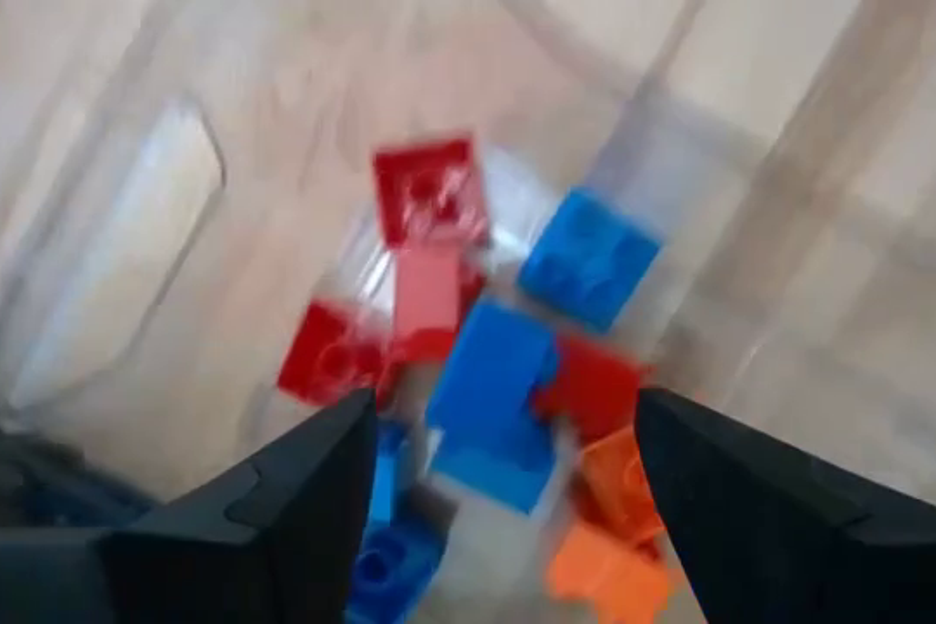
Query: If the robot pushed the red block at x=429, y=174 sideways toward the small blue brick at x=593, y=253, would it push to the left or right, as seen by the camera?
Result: right
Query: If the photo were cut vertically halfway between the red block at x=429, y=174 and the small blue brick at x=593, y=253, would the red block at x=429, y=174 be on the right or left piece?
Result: left
